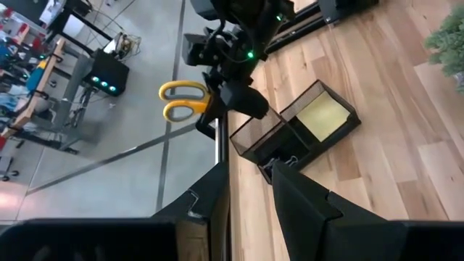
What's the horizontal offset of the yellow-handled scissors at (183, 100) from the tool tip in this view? Left by 9.3 centimeters.
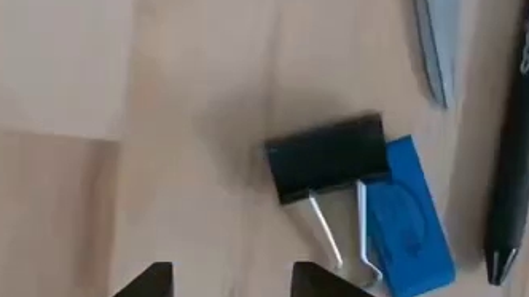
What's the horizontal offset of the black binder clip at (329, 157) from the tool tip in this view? Right by 2.8 centimeters.
